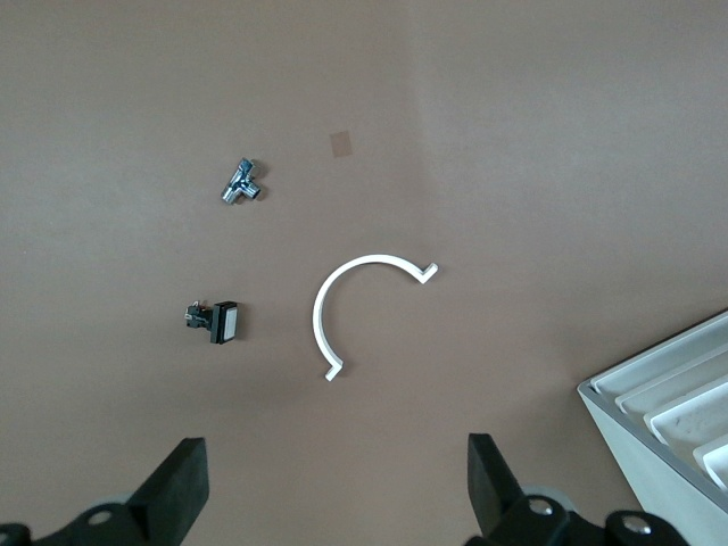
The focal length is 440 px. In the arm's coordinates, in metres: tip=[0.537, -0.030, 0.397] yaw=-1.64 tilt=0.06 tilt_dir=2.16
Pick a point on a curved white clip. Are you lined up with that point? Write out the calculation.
Curved white clip: at (375, 258)
Going straight down, the gripper lands at: (375, 286)
Error right in the image: about 0.002 m
Error up in the image: about 0.036 m
Image right, in the arm's axes = (cos(yaw), sin(yaw)) = (cos(-1.64), sin(-1.64)) = (-0.069, -0.998)
Image up, in the arm's axes = (-sin(yaw), cos(yaw)) = (0.998, -0.069)
Move = error right * image right + error up * image up = 0.002 * (-0.069, -0.998) + 0.036 * (0.998, -0.069) = (0.036, -0.004) m
New position = tip + move = (0.537, -0.030) + (0.036, -0.004) = (0.573, -0.034) m
Length of the move = sqrt(0.036^2 + (-0.004)^2) = 0.036 m
Lined up (within 0.02 m)? 0.036 >= 0.02, so no
